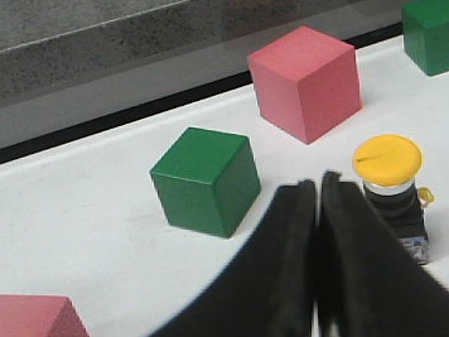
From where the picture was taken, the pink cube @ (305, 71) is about 44.9 cm away.
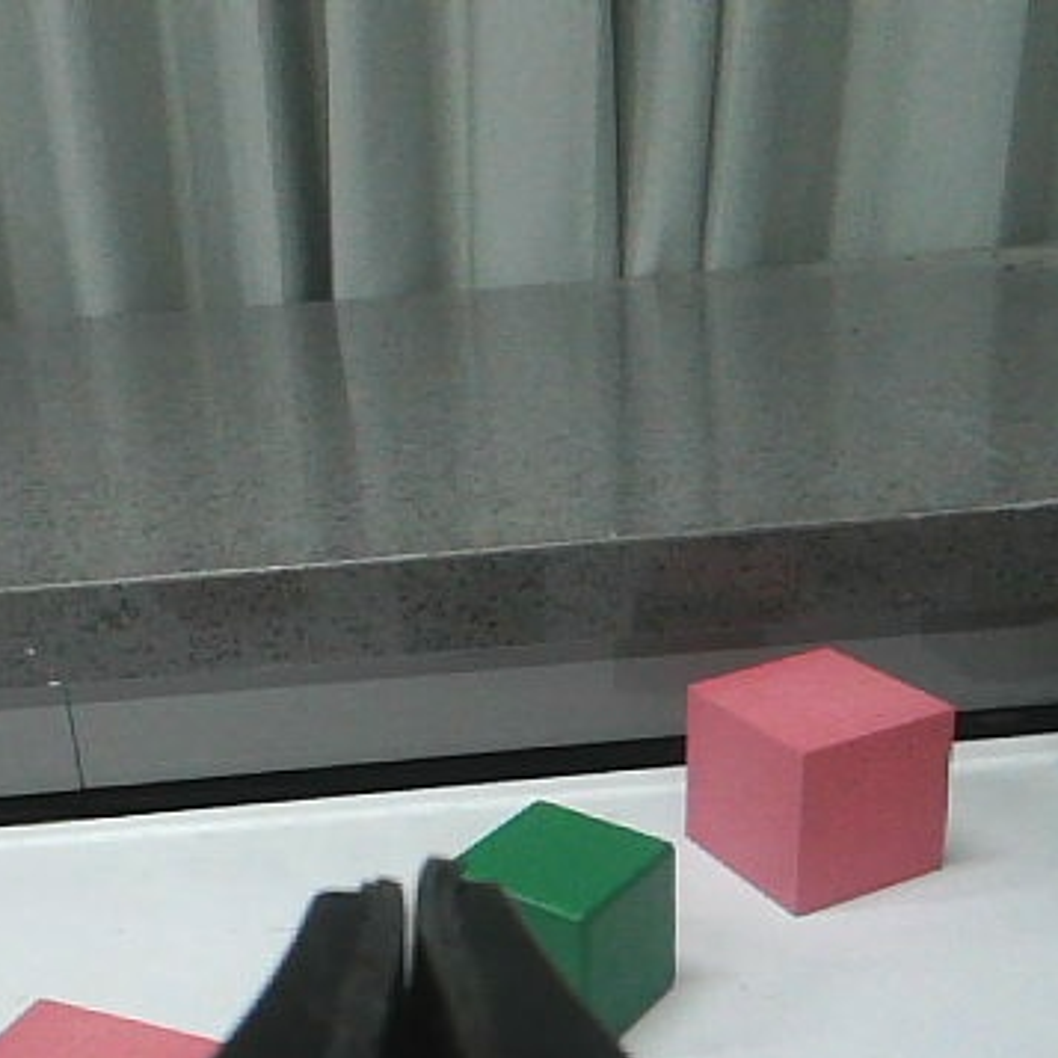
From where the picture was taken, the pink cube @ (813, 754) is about 44.4 cm away.
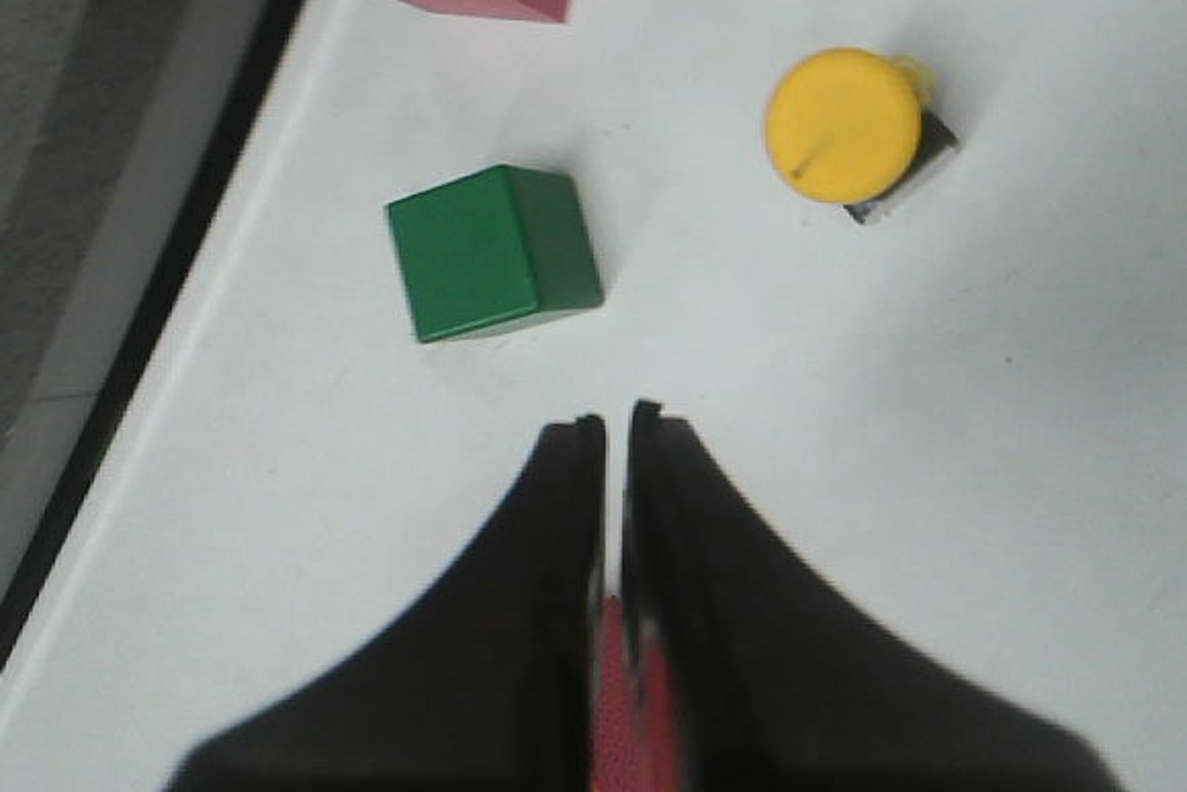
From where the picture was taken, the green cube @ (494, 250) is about 31.5 cm away.
